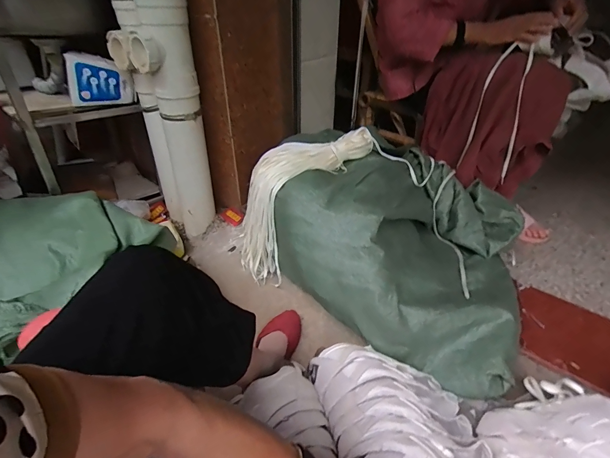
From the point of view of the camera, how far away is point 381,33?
1138mm

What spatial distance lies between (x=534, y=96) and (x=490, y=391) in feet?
2.41

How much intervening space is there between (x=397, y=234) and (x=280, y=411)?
1.328 feet

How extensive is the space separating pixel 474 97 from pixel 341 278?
0.68m

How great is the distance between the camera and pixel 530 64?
85.7 cm

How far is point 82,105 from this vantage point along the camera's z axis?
0.96 m

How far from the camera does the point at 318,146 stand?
870 mm

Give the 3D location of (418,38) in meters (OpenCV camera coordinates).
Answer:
(0.319, -0.536, 0.956)

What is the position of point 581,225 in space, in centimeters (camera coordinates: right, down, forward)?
(84.9, -1.0, 104.2)

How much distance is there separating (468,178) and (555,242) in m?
0.33

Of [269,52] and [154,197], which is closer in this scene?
[269,52]

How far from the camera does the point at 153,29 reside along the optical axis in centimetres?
77.4

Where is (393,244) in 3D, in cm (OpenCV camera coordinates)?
(18.0, 3.2, 69.1)

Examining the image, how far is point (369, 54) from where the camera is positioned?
1260mm

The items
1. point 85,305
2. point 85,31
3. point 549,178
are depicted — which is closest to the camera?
point 85,305

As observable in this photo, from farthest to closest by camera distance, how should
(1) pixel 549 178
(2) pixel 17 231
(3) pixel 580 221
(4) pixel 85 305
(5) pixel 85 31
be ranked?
(1) pixel 549 178 > (3) pixel 580 221 > (5) pixel 85 31 > (2) pixel 17 231 > (4) pixel 85 305

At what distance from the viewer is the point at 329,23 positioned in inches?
45.05

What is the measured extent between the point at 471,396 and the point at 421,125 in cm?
81.1

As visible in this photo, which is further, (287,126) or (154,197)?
(154,197)

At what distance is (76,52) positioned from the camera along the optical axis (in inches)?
35.64

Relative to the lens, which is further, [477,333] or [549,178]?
[549,178]

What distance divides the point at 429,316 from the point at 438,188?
15.96 inches

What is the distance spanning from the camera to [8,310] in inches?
20.85
